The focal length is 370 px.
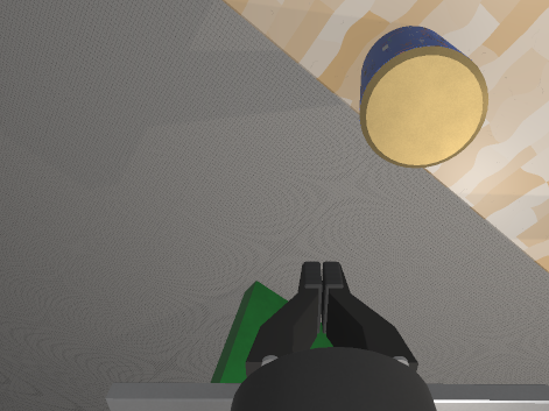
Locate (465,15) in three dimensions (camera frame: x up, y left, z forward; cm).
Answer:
(14.5, -14.7, 27.6)

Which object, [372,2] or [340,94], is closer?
[372,2]

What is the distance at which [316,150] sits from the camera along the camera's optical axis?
107.3 centimetres

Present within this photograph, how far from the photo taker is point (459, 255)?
45.45 inches

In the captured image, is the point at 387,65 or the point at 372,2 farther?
the point at 372,2

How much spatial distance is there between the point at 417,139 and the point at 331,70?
12.8 cm

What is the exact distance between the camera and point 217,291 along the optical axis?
1.473 metres

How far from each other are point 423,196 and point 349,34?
873 mm

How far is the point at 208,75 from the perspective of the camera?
40.39 inches

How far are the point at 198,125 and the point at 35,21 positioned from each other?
19.84 inches

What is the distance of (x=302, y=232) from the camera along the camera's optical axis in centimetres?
123.6

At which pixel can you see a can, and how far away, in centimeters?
(420, 98), 21.0 centimeters

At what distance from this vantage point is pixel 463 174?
0.339 m

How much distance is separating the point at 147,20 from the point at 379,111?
959mm

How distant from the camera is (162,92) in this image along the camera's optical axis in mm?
1081

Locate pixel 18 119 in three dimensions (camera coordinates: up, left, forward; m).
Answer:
(0.275, 0.819, 1.235)

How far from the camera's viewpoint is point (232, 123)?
1.085 meters
